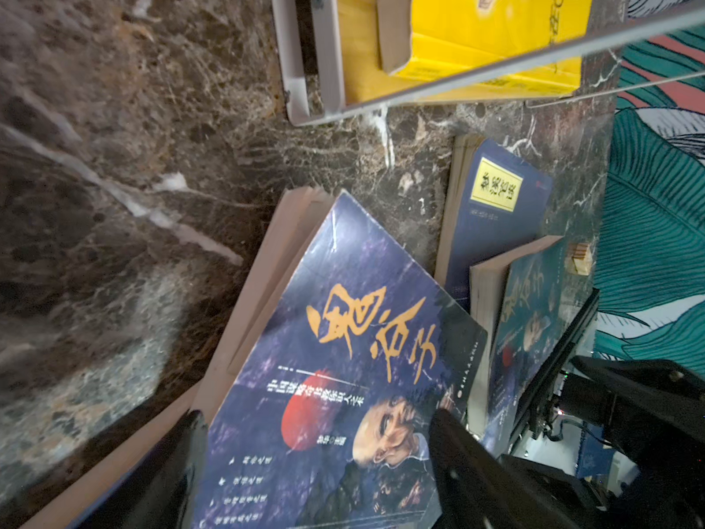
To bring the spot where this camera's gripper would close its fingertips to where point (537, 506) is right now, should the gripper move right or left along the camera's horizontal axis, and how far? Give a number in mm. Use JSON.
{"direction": "right", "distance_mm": 49}

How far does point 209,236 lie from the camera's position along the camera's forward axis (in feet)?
0.39

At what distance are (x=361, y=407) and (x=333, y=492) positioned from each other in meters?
0.05

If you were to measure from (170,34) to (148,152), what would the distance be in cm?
4.0

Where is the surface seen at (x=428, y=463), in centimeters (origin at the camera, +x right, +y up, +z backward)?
(5.5, -13.9, -23.5)

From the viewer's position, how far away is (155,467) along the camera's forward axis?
0.07 meters

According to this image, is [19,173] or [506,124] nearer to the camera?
[19,173]

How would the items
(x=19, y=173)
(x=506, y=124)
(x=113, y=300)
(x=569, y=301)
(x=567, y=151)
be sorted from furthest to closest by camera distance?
(x=569, y=301)
(x=567, y=151)
(x=506, y=124)
(x=113, y=300)
(x=19, y=173)

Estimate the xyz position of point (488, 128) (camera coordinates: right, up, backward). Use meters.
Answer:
(0.118, 0.113, -0.277)

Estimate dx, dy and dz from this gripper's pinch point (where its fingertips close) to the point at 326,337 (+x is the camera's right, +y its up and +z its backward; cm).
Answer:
(0.0, 1.8, -3.8)

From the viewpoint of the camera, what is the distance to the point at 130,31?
0.291 ft

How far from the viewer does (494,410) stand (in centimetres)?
31.3

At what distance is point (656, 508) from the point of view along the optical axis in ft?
0.73

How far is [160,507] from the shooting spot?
0.206 ft

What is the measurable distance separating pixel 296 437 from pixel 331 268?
79 mm

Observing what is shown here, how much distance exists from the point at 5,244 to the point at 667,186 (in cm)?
89.4

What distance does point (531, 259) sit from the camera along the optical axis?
320 mm

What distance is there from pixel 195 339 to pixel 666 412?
0.26 m

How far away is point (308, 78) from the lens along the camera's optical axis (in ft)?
0.45

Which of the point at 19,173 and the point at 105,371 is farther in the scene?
the point at 105,371

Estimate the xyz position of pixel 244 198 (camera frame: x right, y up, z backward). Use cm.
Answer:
(-4.9, 2.8, -12.6)

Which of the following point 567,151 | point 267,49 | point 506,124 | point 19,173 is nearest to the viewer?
point 19,173

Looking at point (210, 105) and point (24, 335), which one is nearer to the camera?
point (24, 335)

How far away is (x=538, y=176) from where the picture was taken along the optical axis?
0.33 meters

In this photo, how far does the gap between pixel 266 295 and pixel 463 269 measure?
199 millimetres

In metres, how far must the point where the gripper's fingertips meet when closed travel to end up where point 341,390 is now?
0.06

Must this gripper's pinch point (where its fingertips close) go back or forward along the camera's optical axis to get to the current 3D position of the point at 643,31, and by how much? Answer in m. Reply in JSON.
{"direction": "back", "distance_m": 0.033}
